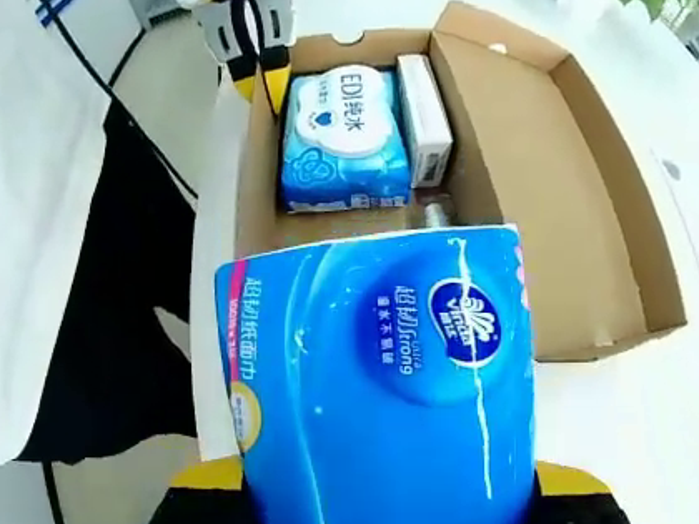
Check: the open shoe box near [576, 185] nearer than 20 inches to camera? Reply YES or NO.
YES.

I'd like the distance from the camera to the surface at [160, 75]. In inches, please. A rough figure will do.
63 inches.

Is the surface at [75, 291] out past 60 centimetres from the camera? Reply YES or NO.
NO.

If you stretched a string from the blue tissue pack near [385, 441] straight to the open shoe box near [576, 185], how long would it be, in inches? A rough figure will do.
10 inches.

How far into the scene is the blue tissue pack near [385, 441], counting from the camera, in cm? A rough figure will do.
7 centimetres.

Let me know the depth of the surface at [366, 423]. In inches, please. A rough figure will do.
3 inches.

